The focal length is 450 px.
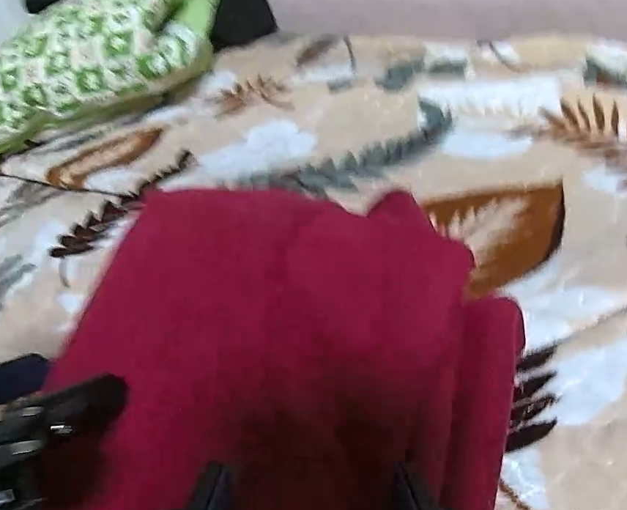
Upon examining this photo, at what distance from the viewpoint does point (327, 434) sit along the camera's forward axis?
0.439 ft

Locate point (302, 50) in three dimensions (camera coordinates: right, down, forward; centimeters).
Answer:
(-1.2, -25.8, 52.7)

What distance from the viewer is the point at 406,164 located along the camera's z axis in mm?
337

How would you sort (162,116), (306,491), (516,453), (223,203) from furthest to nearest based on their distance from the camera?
(162,116)
(223,203)
(516,453)
(306,491)

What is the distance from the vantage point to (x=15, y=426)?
0.355ft

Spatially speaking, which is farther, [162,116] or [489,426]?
[162,116]

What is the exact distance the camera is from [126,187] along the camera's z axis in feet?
1.31

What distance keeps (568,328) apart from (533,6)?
0.41 metres

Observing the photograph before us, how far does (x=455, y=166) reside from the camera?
32.4cm

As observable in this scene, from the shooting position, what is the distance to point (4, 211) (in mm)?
493

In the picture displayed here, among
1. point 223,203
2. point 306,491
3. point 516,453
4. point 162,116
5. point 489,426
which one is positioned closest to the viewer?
point 306,491

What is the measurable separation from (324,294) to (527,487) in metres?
0.11

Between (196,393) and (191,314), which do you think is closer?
(196,393)

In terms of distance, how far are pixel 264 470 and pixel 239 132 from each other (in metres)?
0.36

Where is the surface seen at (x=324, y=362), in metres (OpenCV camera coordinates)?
(0.004, 0.036, 0.149)

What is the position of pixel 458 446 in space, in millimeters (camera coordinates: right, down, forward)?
(51, 64, 140)

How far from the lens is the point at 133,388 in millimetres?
162

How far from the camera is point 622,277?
20.9 centimetres

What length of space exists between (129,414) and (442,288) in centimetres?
12.7

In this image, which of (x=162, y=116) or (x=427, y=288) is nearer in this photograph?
(x=427, y=288)

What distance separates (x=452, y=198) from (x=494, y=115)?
0.12 meters

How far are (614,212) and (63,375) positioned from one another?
1.115 feet

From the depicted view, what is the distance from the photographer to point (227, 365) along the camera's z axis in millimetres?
156
